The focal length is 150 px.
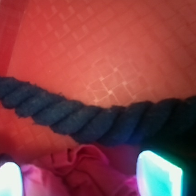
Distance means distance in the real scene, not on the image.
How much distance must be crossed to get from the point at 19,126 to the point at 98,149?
48mm

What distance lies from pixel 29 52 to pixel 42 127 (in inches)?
1.78

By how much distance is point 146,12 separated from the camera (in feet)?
0.26

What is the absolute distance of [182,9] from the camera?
75 millimetres

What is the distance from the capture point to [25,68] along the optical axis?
0.280 feet

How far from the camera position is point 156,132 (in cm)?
6.0

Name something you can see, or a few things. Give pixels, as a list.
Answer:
- rope [91,118]
- wad [91,177]

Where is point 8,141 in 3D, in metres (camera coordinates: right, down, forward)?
(-0.054, 0.027, 0.083)

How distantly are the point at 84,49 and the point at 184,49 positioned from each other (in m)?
0.05

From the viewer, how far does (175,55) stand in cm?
7.4

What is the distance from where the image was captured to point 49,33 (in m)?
0.09

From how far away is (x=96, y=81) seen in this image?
0.08m

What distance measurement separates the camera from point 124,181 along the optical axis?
0.07 m

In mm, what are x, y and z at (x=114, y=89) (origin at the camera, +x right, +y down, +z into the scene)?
(8, -4, 77)
